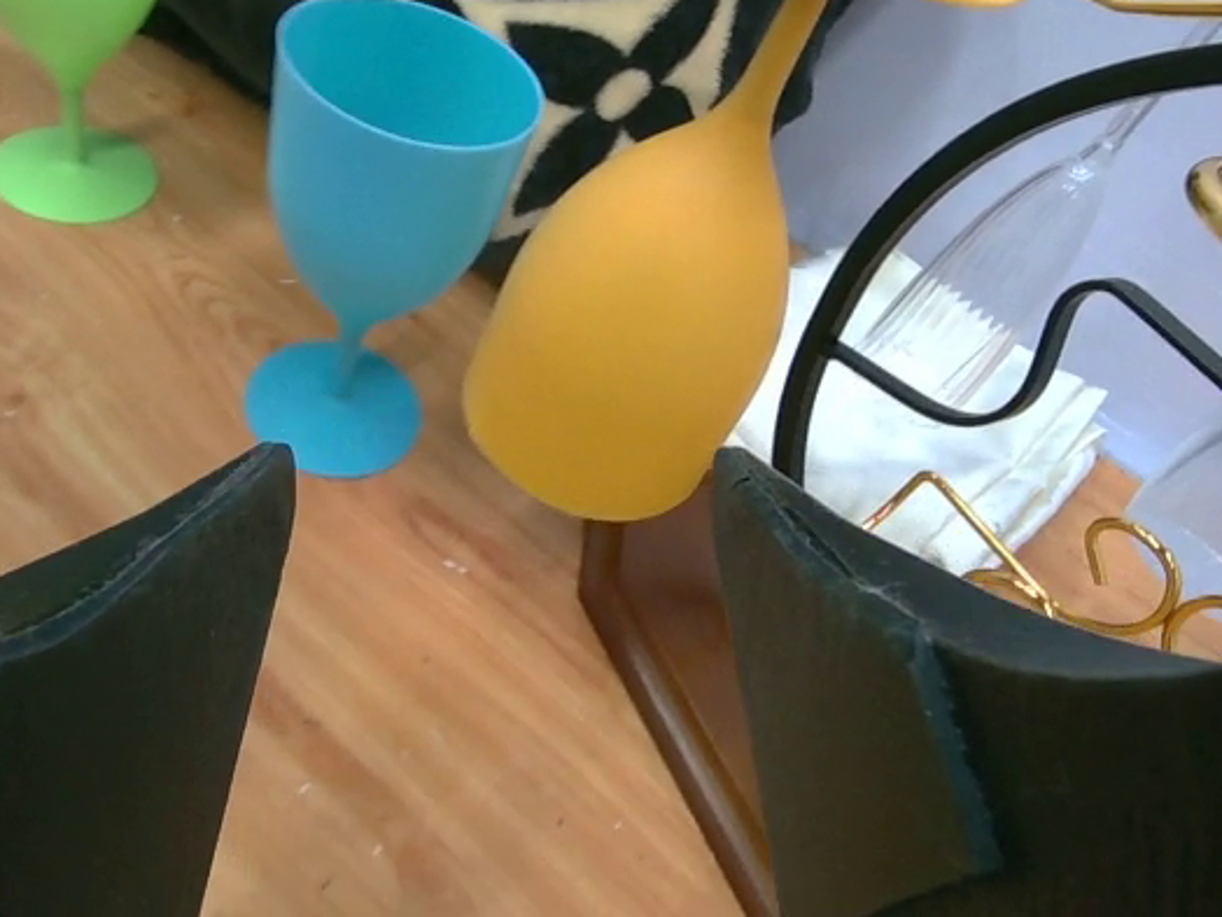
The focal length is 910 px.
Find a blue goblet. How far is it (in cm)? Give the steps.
Pixel: (402, 110)
Endpoints: (375, 471), (415, 4)
Apparent span = √((415 − 375)² + (471 − 4)²) = 469 px
Physical span ≈ 18.2 cm
Distance = focal length × physical span ÷ apparent span = 910 × 18.2 ÷ 469 = 35.3 cm
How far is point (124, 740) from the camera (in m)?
0.09
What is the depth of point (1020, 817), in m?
0.06
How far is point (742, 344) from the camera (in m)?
0.23
